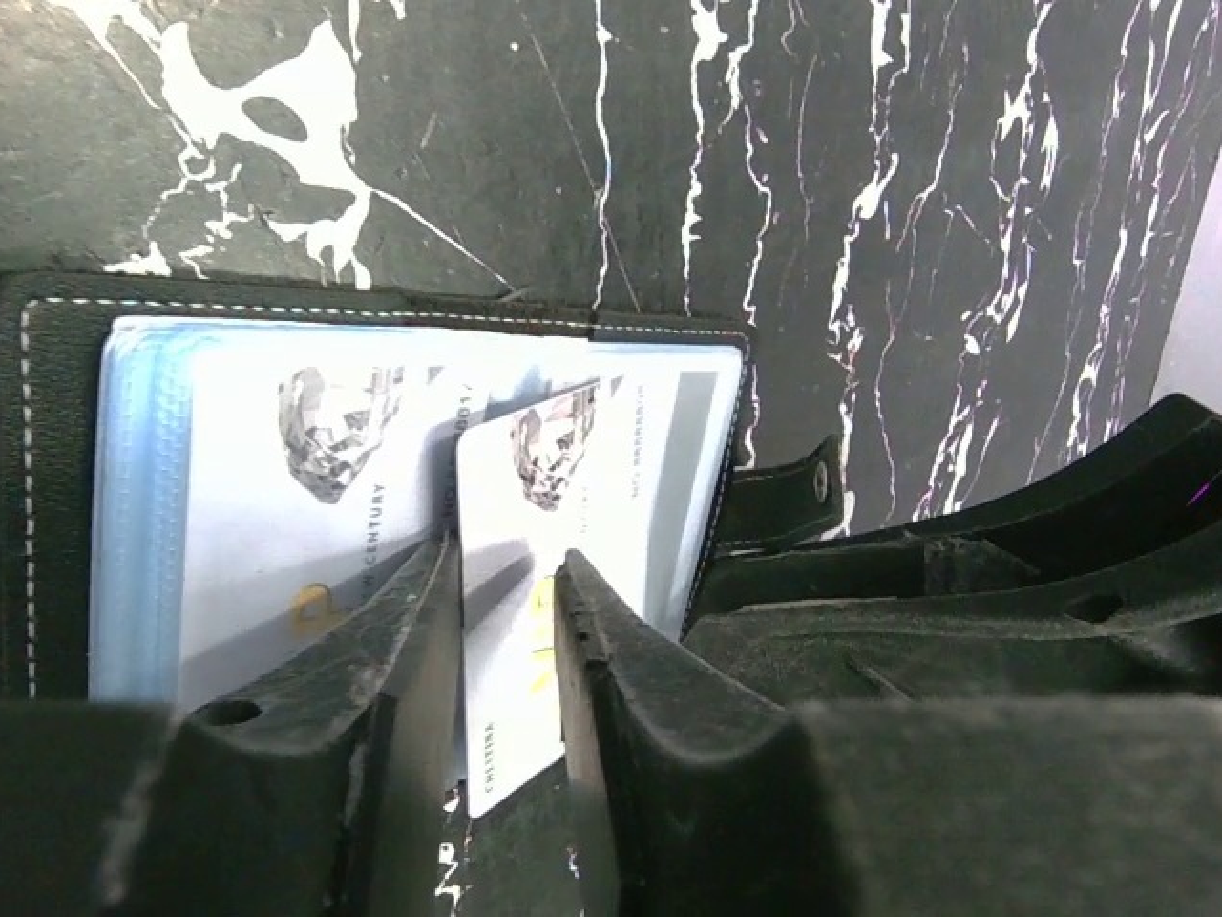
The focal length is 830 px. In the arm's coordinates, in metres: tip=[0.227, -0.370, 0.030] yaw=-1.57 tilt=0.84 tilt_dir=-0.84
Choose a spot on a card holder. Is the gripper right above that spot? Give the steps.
Card holder: at (54, 310)
Going straight down, the gripper lands at: (499, 564)
Offset right in the image ≈ -0.061 m
Offset up in the image ≈ 0.051 m
Image right, in the arm's axes = (cos(yaw), sin(yaw)) = (cos(-1.57), sin(-1.57)) = (0.001, -1.000)
Image up, in the arm's axes = (-sin(yaw), cos(yaw)) = (1.000, 0.001)
Move = offset right × image right + offset up × image up = -0.061 × (0.001, -1.000) + 0.051 × (1.000, 0.001) = (0.051, 0.061) m
Goal = tip + move = (0.227, -0.370) + (0.051, 0.061) = (0.278, -0.309) m
Length of the move = √(0.051² + 0.061²) = 0.080 m
Lined up (within 0.02 m)? 0.080 ≥ 0.02, so no
